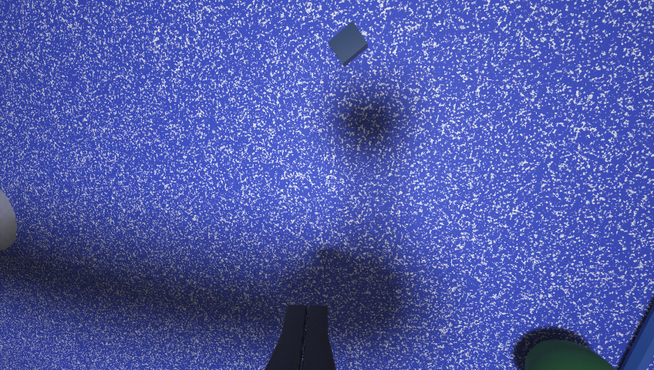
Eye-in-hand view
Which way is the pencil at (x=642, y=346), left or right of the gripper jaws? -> Right.
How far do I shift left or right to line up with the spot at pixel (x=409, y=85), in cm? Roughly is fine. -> Right by 7 cm.
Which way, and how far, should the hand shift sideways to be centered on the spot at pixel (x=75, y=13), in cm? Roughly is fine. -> Left by 20 cm.
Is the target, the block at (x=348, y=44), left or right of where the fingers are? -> Right.
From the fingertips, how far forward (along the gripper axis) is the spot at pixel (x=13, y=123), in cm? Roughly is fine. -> 15 cm.
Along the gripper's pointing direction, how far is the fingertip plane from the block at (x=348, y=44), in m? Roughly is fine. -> 0.08 m.
